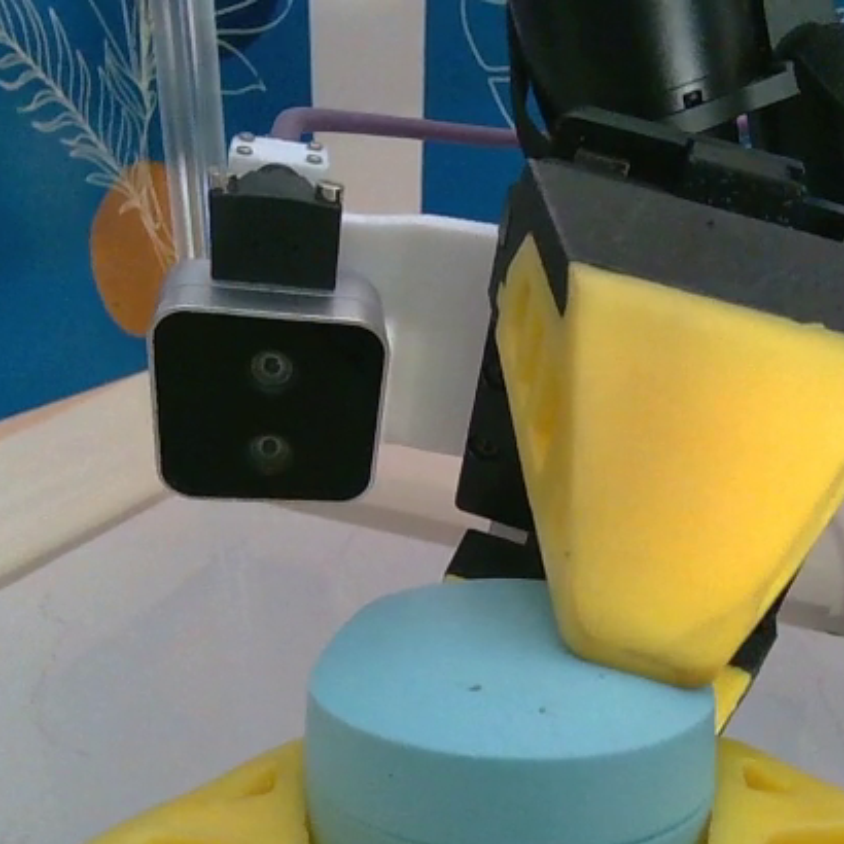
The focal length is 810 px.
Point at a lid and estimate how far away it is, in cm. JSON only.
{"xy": [462, 731], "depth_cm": 6.3}
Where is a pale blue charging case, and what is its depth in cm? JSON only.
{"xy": [511, 793], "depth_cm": 6.0}
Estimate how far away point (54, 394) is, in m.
0.694
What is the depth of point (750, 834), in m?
0.067
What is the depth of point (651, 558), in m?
0.075
